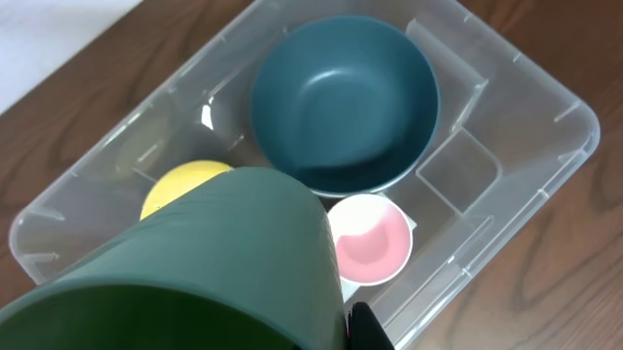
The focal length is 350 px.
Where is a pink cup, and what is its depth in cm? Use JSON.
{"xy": [370, 225], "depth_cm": 30.3}
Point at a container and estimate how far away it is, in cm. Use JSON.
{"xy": [515, 141], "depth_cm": 37.0}
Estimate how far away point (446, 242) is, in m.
0.379
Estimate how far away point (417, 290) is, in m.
0.372
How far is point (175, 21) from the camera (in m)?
0.447
